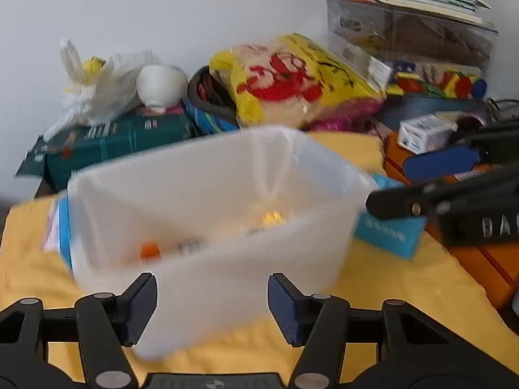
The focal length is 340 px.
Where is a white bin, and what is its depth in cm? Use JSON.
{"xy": [210, 188], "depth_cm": 41.6}
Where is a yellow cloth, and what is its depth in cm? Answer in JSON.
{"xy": [431, 281], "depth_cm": 34.6}
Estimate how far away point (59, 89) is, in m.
0.65
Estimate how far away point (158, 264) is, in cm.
22.6
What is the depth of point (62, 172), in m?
0.55
